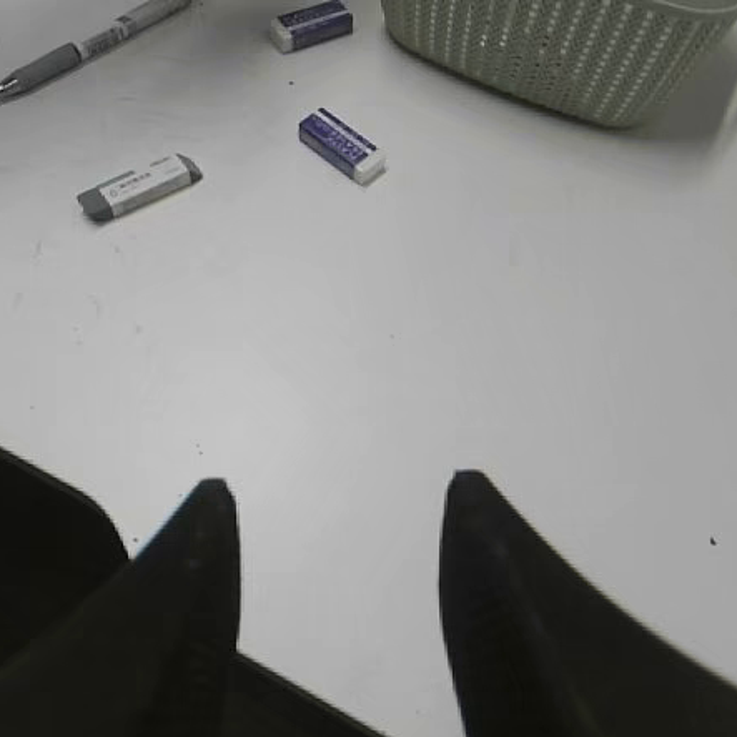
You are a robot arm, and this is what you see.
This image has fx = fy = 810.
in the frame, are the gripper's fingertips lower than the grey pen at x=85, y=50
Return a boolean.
True
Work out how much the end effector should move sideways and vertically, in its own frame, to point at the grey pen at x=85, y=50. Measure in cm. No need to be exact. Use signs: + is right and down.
-14, -4
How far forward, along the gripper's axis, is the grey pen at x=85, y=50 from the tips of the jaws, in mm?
403
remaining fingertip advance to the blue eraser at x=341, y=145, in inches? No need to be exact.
14
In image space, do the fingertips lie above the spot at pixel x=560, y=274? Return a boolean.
False
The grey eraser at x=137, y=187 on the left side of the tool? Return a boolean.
True
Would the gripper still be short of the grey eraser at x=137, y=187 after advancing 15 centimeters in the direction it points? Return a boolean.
True
